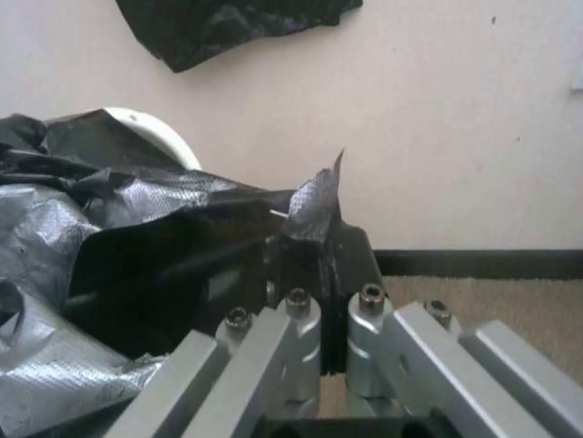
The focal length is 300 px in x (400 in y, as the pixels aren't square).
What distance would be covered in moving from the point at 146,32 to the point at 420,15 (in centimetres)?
36.8

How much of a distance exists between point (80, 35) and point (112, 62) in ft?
0.165

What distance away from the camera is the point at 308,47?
16.80 inches

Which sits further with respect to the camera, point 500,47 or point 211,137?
point 211,137

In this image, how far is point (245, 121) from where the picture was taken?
1.679 ft

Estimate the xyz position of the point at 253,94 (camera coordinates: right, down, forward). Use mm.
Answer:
(-60, -150, 480)

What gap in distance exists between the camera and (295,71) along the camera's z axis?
0.450m

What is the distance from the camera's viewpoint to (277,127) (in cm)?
51.3

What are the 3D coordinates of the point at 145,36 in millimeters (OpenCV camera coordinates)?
(-203, -190, 410)

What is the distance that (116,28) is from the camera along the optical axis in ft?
1.483

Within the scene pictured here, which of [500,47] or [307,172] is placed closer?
[500,47]

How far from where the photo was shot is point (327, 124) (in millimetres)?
495

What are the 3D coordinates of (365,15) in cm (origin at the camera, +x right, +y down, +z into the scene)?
(9.8, -20.2, 39.1)

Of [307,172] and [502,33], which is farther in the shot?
[307,172]

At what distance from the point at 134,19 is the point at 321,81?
26.7 centimetres

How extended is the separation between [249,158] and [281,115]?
0.321 ft

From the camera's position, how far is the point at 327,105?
0.476 metres

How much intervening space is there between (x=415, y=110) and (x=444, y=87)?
44 mm

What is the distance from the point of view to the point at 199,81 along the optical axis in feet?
1.571

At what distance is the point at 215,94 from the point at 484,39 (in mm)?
393

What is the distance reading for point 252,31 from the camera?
40.4 cm
